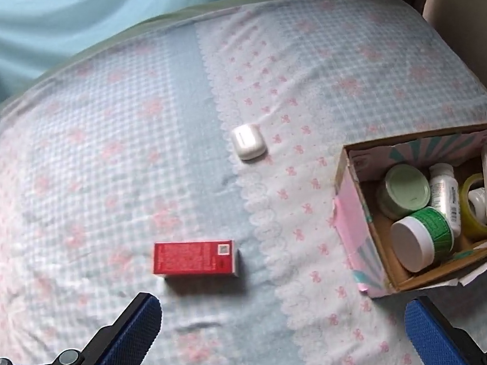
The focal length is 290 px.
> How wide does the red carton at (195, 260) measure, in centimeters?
4.3 cm
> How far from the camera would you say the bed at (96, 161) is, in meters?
0.424 m
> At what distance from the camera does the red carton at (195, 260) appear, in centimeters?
33.7 cm
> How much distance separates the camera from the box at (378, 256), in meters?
0.282 m
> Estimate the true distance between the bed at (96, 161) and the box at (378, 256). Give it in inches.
18.4 in
